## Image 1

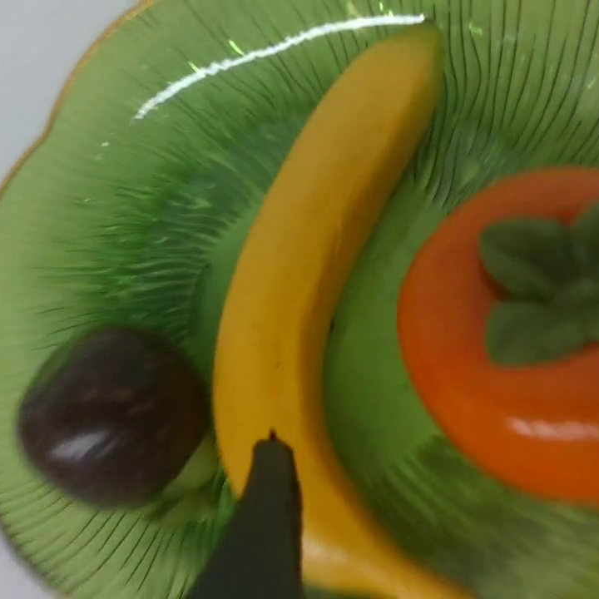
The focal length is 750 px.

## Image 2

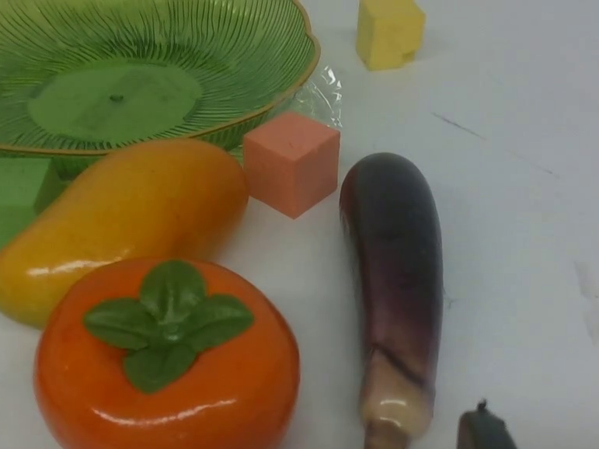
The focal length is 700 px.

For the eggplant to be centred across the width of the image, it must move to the left.
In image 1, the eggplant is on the left.
